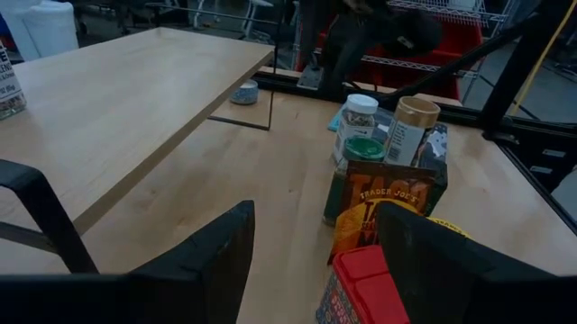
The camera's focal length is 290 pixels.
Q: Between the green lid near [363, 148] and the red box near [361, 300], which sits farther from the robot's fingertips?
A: green lid
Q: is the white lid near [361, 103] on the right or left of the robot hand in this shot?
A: right
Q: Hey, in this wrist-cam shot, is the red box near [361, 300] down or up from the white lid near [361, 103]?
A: down
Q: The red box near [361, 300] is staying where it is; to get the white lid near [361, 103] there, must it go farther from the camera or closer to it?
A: closer
